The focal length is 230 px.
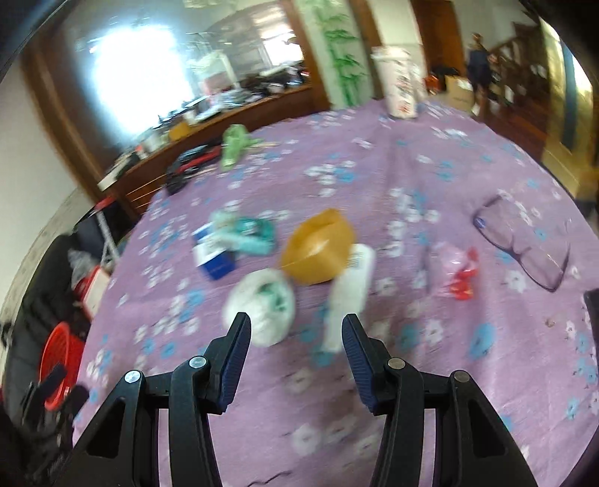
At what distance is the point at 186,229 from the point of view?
1.271 feet

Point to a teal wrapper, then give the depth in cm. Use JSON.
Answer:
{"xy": [251, 232], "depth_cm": 27.1}

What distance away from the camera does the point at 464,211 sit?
8.54 inches

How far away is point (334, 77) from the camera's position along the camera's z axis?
71.5 centimetres

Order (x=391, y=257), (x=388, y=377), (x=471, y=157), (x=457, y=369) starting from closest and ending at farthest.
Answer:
(x=388, y=377)
(x=457, y=369)
(x=391, y=257)
(x=471, y=157)

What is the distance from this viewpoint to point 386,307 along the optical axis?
18.7 cm

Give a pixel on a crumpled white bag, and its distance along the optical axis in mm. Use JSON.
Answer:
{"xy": [261, 306], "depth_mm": 177}

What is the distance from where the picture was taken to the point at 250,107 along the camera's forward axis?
26.73 inches

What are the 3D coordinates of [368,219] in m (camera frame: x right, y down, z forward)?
(0.087, -0.047, 0.263)

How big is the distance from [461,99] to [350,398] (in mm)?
3551

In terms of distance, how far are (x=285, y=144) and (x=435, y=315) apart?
19.01 inches

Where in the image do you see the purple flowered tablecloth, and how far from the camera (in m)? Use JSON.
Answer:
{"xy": [450, 351], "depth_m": 0.141}

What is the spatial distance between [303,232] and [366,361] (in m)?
0.17

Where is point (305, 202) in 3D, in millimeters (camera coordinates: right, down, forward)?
(14, -80, 323)

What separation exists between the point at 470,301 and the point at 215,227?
0.916 ft

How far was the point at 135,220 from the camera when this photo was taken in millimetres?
1172

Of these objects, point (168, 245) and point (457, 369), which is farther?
point (168, 245)

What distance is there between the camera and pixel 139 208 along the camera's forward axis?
3.551ft

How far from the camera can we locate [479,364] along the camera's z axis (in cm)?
12.2

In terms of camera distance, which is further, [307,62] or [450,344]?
[307,62]

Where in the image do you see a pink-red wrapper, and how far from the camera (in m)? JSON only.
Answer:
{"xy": [456, 270], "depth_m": 0.149}

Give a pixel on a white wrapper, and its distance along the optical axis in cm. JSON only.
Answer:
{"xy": [352, 288], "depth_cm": 18.2}

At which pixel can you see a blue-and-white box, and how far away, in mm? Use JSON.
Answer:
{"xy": [213, 255], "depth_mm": 254}
